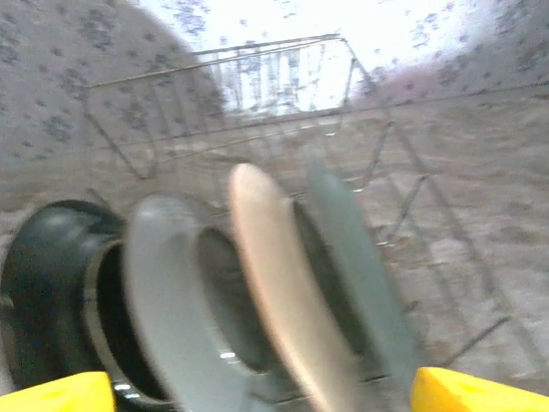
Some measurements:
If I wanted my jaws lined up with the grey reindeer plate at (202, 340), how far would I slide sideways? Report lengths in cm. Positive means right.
-4
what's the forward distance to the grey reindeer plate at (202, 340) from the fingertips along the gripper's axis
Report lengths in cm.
13
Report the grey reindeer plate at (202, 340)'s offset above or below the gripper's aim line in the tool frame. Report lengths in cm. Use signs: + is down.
10
